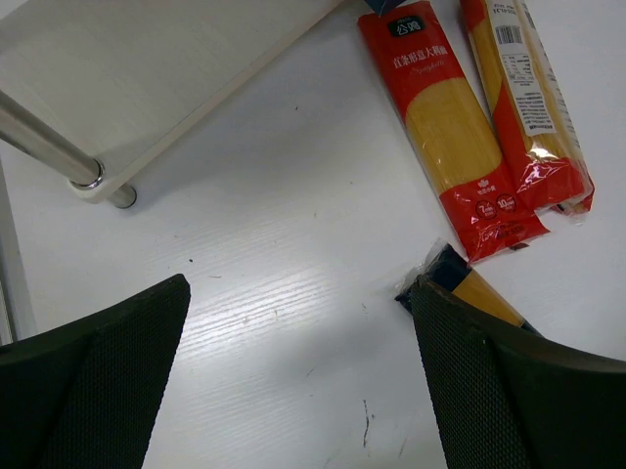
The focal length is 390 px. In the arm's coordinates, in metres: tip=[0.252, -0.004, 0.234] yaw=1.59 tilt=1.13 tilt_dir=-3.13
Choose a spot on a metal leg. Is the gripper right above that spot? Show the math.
Metal leg: at (49, 147)
Going straight down, the gripper lands at: (305, 313)
Error right in the picture ≈ -0.171 m
Error up in the picture ≈ 0.101 m
Picture right, in the arm's axes = (cos(yaw), sin(yaw)) = (cos(1.59), sin(1.59)) = (-0.019, 1.000)
Picture up, in the arm's axes = (-sin(yaw), cos(yaw)) = (-1.000, -0.019)
Move = error right * picture right + error up * picture up = -0.171 * (-0.019, 1.000) + 0.101 * (-1.000, -0.019) = (-0.098, -0.173) m
Goal = tip + move = (0.252, -0.004) + (-0.098, -0.173) = (0.154, -0.177) m
Length of the move = sqrt((-0.098)^2 + (-0.173)^2) = 0.199 m
Lined up (within 0.02 m)? 0.199 >= 0.02, so no
